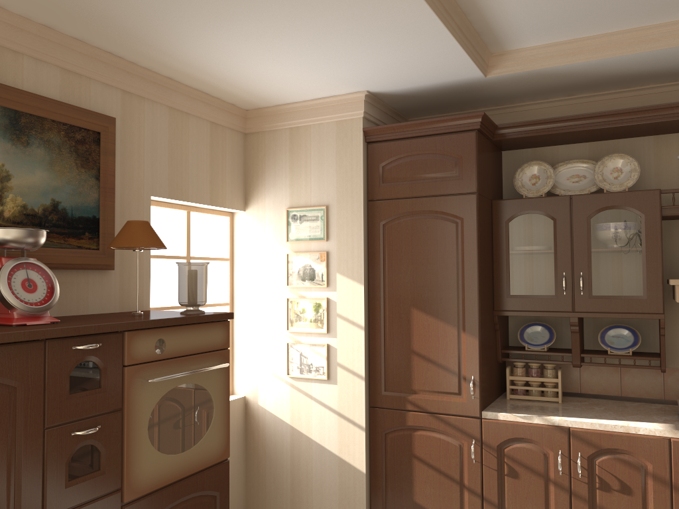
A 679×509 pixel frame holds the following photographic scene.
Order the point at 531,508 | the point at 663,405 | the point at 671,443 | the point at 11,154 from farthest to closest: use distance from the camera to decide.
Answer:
1. the point at 663,405
2. the point at 531,508
3. the point at 671,443
4. the point at 11,154

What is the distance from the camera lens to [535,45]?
111 inches

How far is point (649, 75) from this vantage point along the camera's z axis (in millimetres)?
2948

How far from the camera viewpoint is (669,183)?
308cm

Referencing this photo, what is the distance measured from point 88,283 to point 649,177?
9.31 feet

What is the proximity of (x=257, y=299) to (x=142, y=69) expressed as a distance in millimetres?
1407

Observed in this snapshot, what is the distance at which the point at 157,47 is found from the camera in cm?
254

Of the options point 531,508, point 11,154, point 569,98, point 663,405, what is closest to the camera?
point 11,154

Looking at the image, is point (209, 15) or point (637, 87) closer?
point (209, 15)

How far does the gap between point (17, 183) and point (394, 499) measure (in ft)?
7.65

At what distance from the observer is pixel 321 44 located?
99.2 inches

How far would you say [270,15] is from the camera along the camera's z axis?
2.24 meters

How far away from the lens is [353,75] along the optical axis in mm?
2910

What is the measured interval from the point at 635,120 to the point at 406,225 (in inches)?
48.2

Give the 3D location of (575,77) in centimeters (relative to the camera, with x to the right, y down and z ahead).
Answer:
(119, -89, 297)

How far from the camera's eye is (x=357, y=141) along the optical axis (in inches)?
126

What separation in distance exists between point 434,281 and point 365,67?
112 cm

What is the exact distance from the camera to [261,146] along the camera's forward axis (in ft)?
11.5

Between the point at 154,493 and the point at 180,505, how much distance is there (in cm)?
17

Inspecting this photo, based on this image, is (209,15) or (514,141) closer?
(209,15)

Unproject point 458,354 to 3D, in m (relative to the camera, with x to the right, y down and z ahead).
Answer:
(0.60, 0.50, 2.96)

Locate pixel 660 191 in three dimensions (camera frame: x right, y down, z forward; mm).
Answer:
(1542, -301, 2829)

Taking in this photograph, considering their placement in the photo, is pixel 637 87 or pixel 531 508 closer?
pixel 531 508
